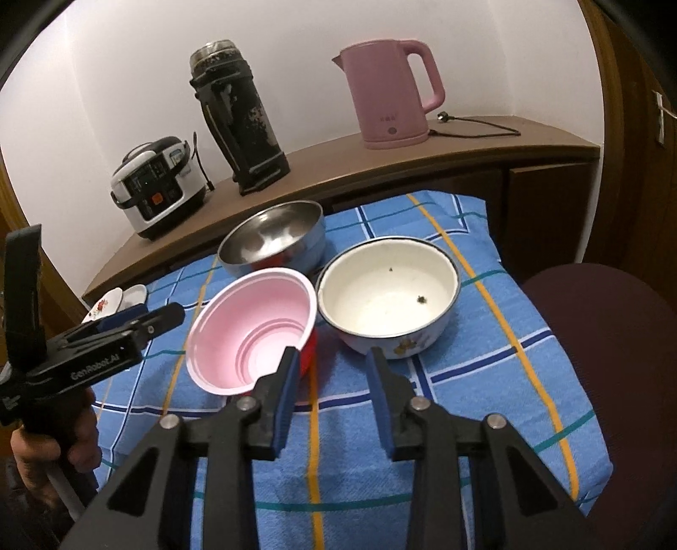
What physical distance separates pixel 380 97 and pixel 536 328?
45.6 cm

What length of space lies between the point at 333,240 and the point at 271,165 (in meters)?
0.245

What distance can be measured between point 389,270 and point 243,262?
174mm

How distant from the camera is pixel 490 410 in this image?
13.2 centimetres

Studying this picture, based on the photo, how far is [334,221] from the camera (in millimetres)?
366

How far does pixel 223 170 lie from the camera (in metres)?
0.709

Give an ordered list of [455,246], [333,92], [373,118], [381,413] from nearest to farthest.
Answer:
[381,413]
[455,246]
[373,118]
[333,92]

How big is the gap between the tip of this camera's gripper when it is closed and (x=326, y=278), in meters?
0.089

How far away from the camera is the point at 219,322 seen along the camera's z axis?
221 millimetres

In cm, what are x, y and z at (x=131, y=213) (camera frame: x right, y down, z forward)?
(-44.6, -17.3, 43.6)

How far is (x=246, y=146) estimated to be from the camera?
1.335 feet

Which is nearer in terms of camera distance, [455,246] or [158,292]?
[455,246]

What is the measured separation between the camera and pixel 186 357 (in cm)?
17.9

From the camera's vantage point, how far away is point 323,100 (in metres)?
0.600

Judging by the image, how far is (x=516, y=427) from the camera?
115mm

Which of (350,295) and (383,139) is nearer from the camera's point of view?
(350,295)

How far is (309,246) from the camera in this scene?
24.9cm

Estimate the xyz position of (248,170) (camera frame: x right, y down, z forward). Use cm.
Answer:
(-15.3, -22.3, 43.0)

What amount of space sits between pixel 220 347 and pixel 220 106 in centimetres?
40.5

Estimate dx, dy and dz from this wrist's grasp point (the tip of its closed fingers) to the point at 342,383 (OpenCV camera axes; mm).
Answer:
(8, 34, 57)

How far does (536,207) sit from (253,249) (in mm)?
548

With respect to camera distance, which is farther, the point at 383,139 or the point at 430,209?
the point at 383,139

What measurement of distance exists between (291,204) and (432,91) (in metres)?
0.654

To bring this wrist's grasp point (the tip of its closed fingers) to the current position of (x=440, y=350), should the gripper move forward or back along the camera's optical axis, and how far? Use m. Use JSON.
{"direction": "forward", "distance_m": 0.051}

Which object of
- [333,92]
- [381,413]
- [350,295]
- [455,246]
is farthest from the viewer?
[333,92]

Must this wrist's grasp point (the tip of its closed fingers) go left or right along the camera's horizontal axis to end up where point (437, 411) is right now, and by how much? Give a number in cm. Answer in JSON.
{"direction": "right", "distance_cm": 3.3}

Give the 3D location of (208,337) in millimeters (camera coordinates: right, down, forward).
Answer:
(-107, 42, 207)
